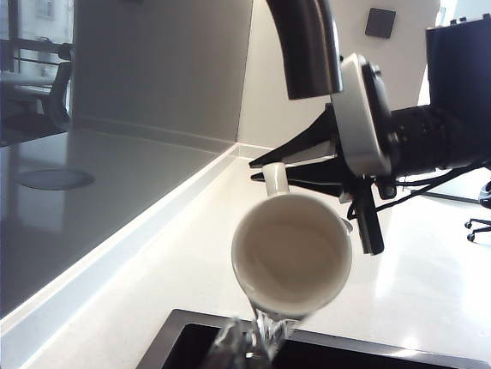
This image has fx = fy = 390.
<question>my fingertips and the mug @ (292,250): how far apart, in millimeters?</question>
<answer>approx. 199 millimeters</answer>
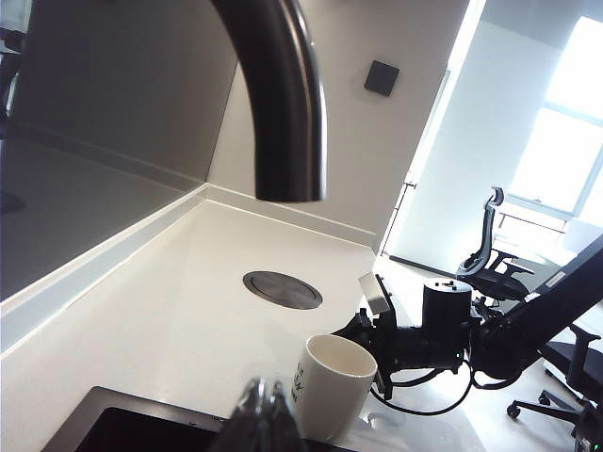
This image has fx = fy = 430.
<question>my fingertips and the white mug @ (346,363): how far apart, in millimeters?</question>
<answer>approx. 439 millimeters</answer>
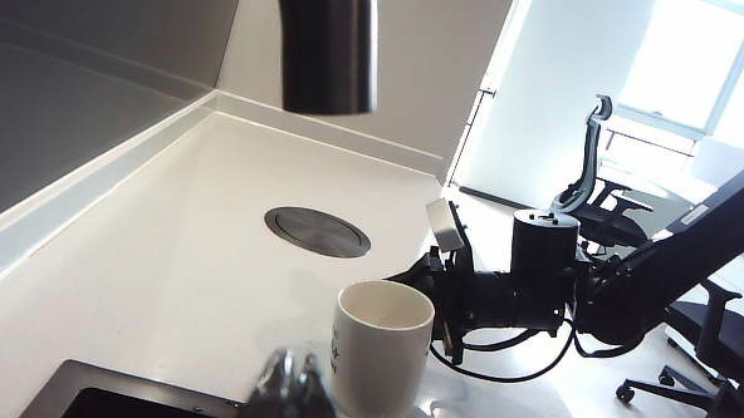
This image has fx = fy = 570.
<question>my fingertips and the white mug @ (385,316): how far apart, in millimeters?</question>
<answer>approx. 445 millimeters</answer>
